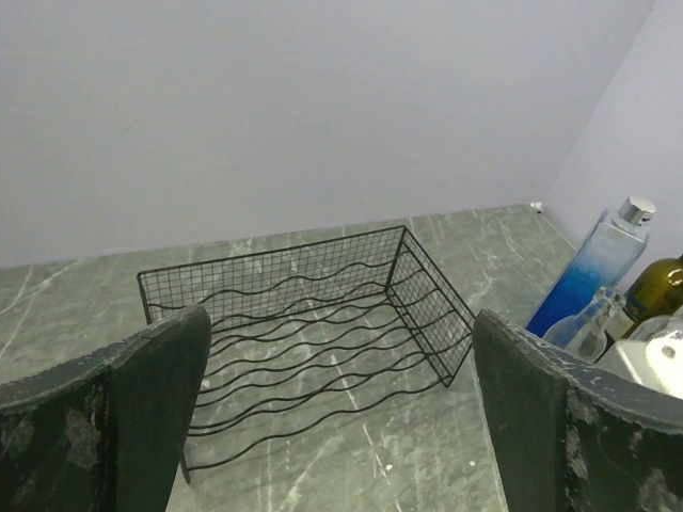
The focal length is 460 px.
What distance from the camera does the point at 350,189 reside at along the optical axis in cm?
84.8

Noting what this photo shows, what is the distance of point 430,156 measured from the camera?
0.865 m

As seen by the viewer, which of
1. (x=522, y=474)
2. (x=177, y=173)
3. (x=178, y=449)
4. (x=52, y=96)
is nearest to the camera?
(x=522, y=474)

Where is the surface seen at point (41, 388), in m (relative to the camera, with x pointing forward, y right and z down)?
(0.079, -0.051, 0.023)

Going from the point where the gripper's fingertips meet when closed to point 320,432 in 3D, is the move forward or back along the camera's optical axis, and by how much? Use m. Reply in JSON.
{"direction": "forward", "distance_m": 0.438}

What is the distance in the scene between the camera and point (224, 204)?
2.528 ft

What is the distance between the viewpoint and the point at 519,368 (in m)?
0.105

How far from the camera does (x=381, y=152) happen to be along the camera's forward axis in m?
0.814

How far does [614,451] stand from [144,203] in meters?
0.741

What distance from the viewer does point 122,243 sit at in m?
0.749

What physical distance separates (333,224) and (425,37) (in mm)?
363

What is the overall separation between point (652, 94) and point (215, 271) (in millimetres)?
849

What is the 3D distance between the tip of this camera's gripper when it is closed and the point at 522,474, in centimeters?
7.0

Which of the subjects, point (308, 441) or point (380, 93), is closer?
point (308, 441)

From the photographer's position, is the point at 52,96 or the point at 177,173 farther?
the point at 177,173

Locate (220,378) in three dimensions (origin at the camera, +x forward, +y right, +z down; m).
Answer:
(0.622, -0.162, 0.164)

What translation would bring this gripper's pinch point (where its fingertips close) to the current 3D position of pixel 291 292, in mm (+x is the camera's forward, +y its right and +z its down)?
(602, -79, 41)

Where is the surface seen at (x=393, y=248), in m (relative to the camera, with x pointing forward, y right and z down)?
(0.875, 0.099, -0.015)

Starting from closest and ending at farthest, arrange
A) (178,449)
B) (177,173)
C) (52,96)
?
(178,449) → (52,96) → (177,173)

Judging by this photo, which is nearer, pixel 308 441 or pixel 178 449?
pixel 178 449

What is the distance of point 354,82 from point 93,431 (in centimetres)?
69.2

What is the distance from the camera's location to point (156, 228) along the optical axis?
29.72 inches

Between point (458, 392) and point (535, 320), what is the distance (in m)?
0.154

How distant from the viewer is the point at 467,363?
705mm

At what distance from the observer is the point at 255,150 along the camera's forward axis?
72.3cm

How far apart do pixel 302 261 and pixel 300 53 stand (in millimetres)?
335

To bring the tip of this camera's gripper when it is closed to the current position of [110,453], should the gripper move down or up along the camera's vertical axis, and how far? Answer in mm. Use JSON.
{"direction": "down", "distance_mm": 19}
